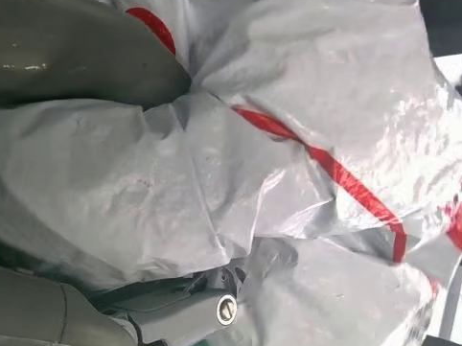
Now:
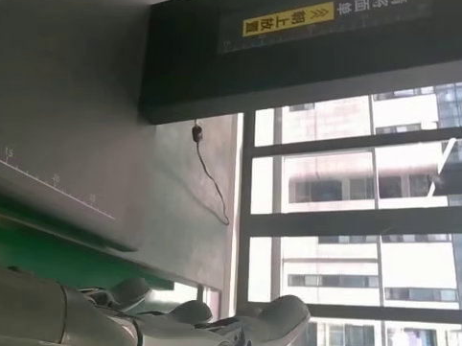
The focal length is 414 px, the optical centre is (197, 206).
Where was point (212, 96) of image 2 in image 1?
[458, 26]
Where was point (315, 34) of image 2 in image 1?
out of view
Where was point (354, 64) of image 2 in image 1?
out of view
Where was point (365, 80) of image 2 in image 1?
out of view
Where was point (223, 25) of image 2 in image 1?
out of view
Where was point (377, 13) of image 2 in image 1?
out of view
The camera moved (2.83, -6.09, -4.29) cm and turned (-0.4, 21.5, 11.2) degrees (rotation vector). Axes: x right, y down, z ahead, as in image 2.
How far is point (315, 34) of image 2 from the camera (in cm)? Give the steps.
Same point in image 1: out of view, so can't triangulate
Depth ≈ 38.9 cm
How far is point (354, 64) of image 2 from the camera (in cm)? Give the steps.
Same point in image 1: out of view, so can't triangulate
Depth ≈ 36.7 cm
